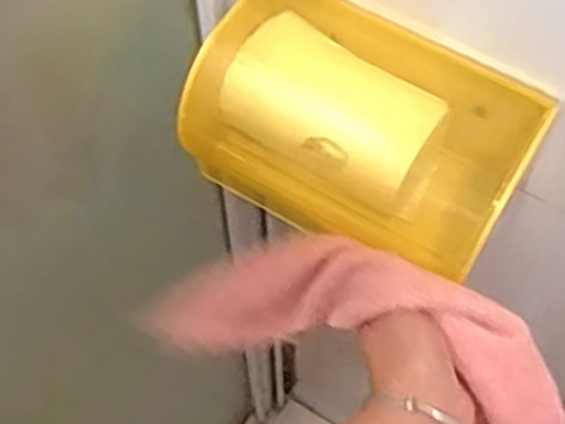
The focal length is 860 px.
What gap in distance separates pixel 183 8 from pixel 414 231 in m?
0.206

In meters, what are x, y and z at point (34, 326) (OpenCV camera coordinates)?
(-0.151, 0.070, 0.525)

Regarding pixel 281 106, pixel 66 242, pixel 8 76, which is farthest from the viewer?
pixel 281 106

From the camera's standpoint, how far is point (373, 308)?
0.462m

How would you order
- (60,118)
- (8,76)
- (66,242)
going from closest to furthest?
(8,76), (60,118), (66,242)

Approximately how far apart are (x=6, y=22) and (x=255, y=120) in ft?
0.664

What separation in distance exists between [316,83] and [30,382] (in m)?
0.271

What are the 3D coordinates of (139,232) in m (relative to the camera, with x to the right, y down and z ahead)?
(-0.093, 0.013, 0.556)

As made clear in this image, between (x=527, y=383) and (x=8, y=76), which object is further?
(x=527, y=383)

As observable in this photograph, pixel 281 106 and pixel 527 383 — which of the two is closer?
pixel 527 383

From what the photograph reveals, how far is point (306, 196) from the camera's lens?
0.598 meters

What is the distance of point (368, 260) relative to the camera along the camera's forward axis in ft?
1.593

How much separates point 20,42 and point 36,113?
0.043m

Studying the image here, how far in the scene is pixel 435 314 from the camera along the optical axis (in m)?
0.461

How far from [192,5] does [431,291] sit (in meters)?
0.217

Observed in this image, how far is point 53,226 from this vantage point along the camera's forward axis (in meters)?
0.506

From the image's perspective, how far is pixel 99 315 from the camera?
55.9cm

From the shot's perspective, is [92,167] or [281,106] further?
[281,106]

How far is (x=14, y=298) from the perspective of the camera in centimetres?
50.6

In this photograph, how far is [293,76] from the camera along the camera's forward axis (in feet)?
1.916

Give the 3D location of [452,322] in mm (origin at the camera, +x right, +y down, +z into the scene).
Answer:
(92, 60, 461)

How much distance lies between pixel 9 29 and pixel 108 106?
8.8 centimetres

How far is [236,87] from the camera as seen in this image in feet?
1.854
